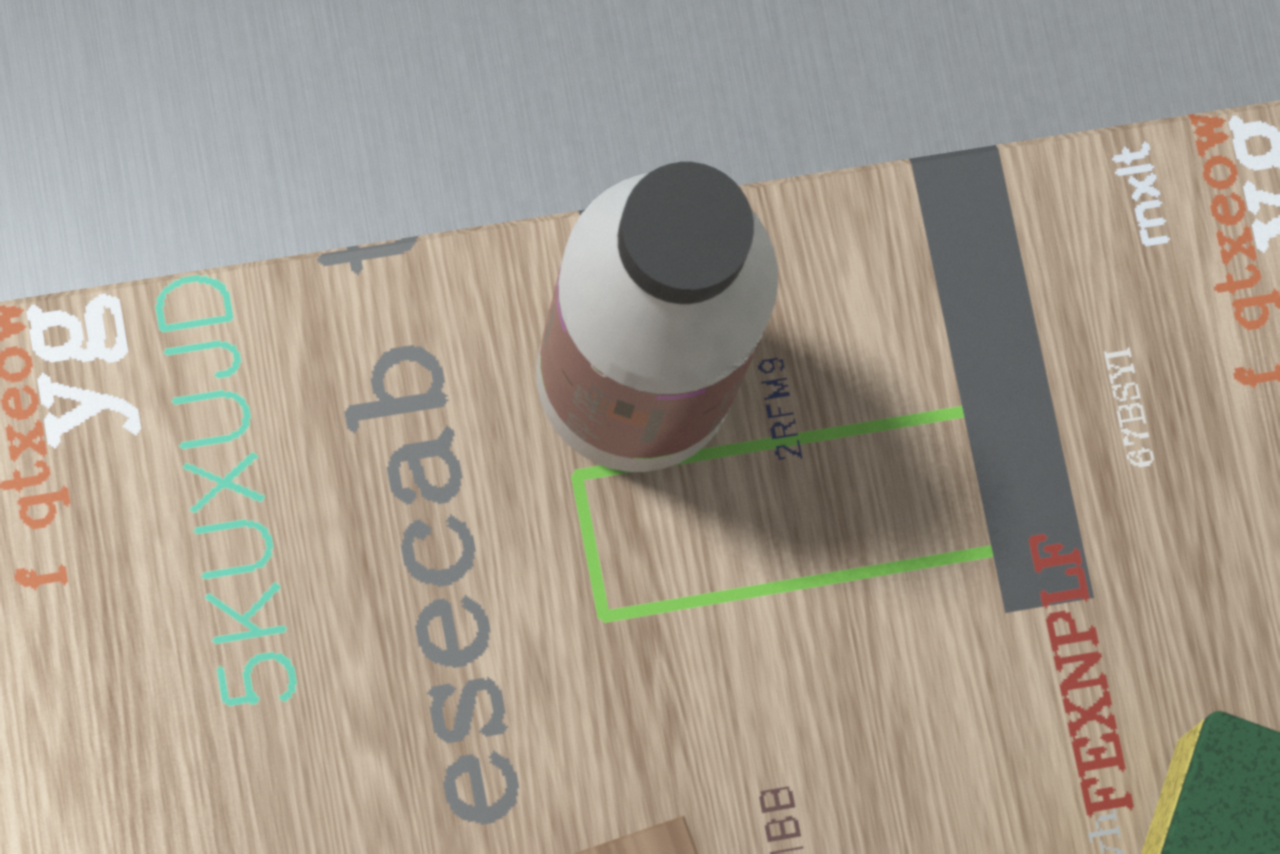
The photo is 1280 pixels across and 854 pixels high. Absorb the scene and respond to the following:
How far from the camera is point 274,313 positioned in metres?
1.129

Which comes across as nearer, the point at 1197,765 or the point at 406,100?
the point at 1197,765

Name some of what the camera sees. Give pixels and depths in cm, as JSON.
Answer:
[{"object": "bottle", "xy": [655, 317], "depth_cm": 101.8}]

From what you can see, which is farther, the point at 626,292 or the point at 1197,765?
the point at 1197,765

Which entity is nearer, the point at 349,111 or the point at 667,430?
the point at 667,430

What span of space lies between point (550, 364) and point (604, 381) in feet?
0.138

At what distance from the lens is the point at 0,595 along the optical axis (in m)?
1.106

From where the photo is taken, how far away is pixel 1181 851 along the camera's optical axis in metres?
1.078

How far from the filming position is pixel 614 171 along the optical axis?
2.075 meters

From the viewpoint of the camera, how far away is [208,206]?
2.054 meters

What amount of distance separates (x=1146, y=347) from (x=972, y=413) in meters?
0.049

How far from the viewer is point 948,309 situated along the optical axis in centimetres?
114.5

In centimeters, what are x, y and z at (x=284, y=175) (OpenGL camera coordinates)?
(-16.5, 11.7, -206.1)

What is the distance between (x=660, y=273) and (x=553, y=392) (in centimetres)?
11.3

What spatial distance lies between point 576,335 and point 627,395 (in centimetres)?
2.2

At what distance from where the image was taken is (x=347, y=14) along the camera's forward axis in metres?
2.082

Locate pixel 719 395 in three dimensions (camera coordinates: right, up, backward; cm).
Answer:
(1.9, 0.8, -106.8)

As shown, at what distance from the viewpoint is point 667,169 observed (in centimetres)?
100.3
